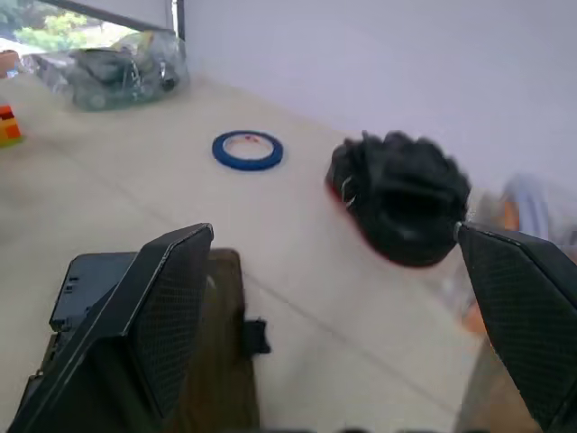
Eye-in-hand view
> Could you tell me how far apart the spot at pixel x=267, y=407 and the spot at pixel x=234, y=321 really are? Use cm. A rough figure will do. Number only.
8
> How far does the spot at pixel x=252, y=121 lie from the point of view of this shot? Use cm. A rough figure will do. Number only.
70
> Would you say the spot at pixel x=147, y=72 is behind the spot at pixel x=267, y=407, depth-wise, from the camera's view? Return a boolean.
True
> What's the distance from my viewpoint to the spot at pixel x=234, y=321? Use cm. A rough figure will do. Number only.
34
